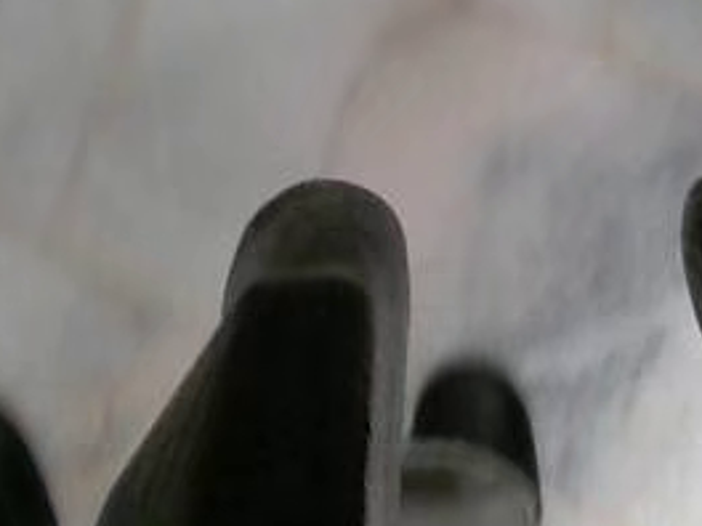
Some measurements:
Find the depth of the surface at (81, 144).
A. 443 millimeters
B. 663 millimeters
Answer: B
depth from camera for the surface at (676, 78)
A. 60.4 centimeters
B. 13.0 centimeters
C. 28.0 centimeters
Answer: A
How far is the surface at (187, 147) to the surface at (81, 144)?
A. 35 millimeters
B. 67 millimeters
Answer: B
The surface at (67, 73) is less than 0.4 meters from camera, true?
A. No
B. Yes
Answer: A
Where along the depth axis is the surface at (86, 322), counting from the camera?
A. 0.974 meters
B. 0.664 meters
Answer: B
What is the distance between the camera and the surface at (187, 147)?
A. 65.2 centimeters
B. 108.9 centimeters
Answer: A
